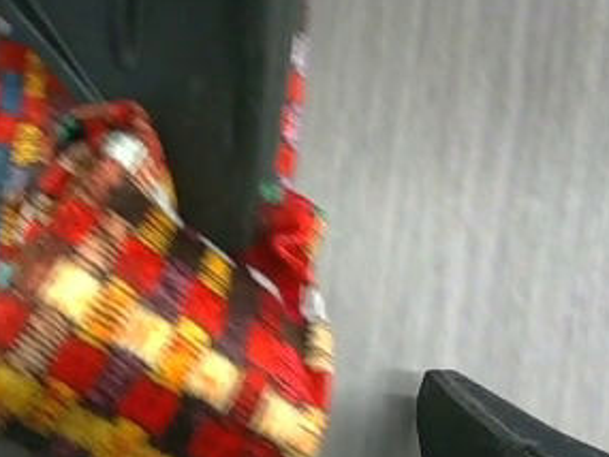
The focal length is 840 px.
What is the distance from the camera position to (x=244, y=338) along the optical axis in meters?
0.119

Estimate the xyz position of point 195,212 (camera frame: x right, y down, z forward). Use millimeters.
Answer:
(-18, -3, 136)

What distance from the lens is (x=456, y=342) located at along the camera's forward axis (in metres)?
0.161

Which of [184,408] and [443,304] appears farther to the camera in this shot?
[443,304]

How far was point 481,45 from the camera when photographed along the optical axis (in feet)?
0.579

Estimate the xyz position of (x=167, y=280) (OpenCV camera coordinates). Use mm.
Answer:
(-19, 7, 116)

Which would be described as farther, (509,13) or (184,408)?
(509,13)

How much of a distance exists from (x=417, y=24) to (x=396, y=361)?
69 millimetres

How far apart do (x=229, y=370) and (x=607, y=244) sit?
0.090m

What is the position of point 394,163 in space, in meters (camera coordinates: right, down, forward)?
(0.017, -0.013, 0.168)

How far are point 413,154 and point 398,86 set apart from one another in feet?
0.047

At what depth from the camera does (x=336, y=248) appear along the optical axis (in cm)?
16.3

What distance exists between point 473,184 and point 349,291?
33mm

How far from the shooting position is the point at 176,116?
130mm

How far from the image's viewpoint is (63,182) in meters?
0.121

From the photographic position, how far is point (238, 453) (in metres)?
0.115

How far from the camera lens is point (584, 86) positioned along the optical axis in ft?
0.582

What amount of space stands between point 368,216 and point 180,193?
44mm

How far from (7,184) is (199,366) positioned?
63 mm

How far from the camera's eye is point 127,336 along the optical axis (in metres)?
0.109
